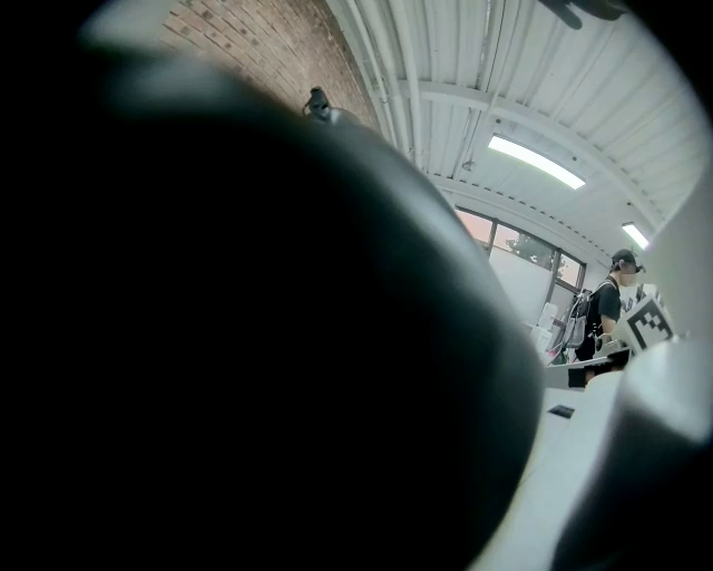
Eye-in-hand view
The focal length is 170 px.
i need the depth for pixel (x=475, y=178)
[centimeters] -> 219.4 centimeters
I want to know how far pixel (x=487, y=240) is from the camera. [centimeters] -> 274.7 centimeters
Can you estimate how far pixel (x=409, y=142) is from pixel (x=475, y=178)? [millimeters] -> 1447 millimeters
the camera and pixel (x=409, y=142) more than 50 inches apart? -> yes
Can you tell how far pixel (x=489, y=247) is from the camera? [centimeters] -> 275.1 centimeters
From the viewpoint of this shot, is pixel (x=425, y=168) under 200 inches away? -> yes
